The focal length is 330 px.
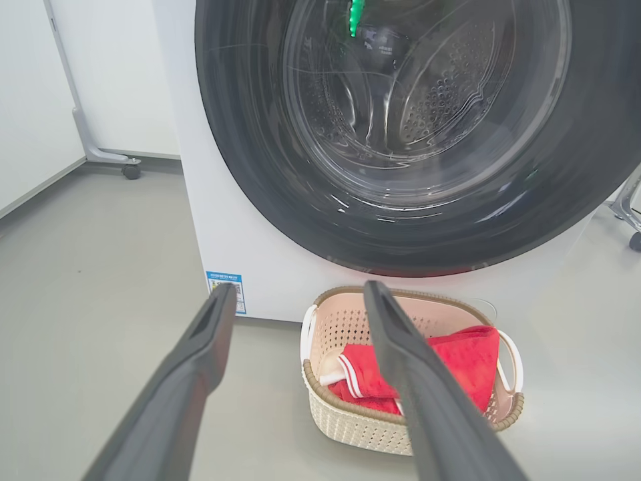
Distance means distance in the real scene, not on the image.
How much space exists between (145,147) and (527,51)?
3.261ft

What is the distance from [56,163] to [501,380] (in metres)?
1.11

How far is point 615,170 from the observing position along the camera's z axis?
1.068 feet

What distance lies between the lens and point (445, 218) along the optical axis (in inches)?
16.30

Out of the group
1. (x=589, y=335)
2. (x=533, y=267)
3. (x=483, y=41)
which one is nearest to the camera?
(x=483, y=41)

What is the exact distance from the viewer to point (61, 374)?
492mm

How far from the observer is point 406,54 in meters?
0.38

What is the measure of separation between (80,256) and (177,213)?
26.3cm

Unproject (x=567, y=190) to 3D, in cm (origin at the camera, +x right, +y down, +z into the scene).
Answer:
(26.7, -5.5, 36.9)

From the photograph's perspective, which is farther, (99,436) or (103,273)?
(103,273)

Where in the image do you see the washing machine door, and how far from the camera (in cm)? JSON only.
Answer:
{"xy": [434, 133], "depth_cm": 42.2}

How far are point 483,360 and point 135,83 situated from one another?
1022 millimetres

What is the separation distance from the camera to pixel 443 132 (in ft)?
1.37

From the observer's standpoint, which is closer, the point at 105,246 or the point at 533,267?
the point at 533,267

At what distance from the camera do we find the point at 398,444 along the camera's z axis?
38.1 cm

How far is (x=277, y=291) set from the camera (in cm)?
55.5

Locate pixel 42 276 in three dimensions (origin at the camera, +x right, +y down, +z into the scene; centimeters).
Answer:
(-60.0, 8.0, 65.6)

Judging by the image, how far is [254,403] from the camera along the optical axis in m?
0.49
